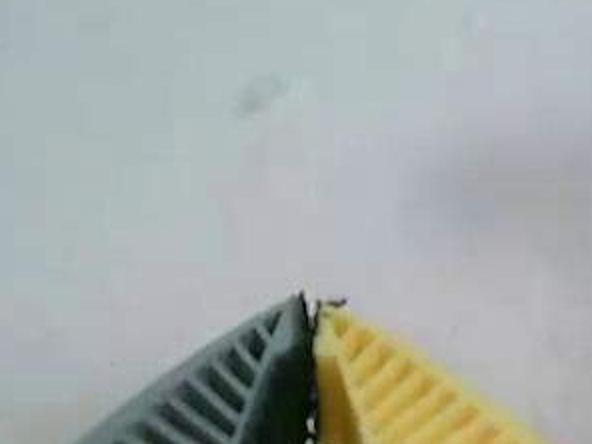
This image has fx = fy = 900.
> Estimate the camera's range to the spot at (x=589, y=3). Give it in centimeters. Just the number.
30.4
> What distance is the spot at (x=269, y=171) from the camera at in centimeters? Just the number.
28.7
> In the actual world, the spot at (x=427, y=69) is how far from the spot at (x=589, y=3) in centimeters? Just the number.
6.3
